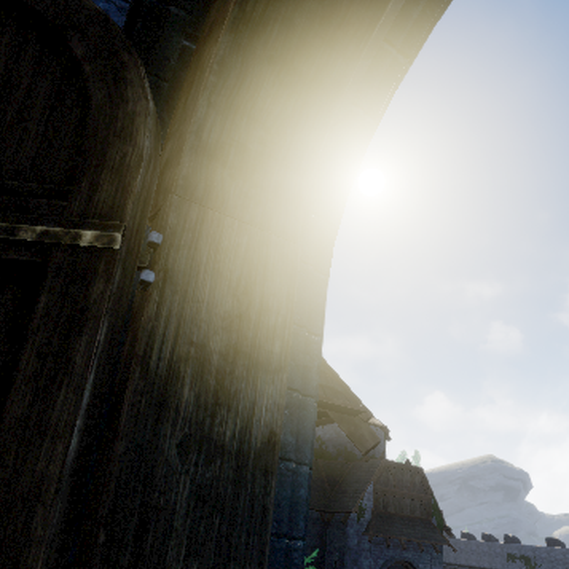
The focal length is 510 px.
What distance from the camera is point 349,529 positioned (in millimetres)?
26992

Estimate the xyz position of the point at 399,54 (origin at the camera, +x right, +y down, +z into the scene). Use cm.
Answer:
(32, -64, 153)

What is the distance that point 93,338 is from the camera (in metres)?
0.90

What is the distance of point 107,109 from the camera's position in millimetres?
1141

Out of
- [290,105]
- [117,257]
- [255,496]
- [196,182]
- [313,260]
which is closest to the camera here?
[117,257]

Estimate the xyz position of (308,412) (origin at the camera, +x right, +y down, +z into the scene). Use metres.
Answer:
(0.06, 0.35, 1.35)

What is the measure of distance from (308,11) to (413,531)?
31.1m

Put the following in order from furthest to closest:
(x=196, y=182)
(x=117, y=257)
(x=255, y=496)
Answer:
1. (x=196, y=182)
2. (x=255, y=496)
3. (x=117, y=257)

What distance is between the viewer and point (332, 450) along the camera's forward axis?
32.5 m

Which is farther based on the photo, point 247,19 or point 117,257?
point 247,19

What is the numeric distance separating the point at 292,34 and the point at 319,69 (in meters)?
0.11

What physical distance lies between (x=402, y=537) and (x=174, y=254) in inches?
1184

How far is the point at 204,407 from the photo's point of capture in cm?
105

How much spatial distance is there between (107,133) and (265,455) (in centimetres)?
77

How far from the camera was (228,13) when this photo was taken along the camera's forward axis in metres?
1.25

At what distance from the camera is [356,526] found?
87.4 feet

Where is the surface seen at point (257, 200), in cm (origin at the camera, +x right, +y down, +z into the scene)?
(-7, -21, 132)

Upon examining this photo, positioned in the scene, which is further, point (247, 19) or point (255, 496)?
point (247, 19)

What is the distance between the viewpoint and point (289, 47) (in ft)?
4.31

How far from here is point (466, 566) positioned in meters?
51.5

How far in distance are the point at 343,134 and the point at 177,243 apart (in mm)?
666

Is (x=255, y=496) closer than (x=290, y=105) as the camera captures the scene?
Yes

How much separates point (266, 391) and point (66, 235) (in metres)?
0.53
